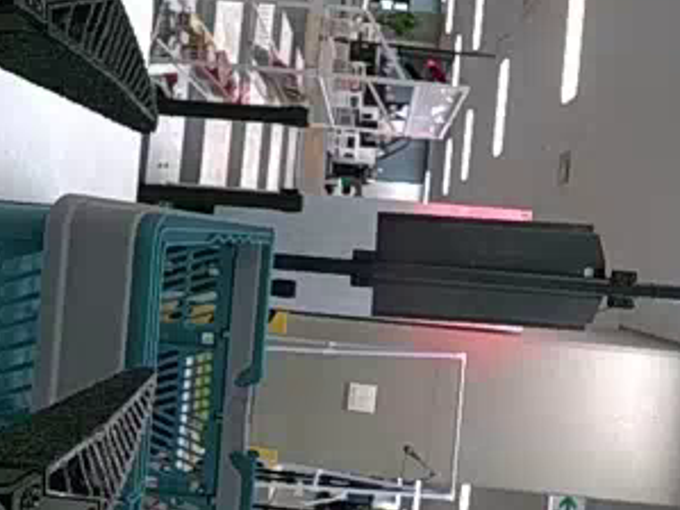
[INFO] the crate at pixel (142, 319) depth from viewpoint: 0.8 ft.
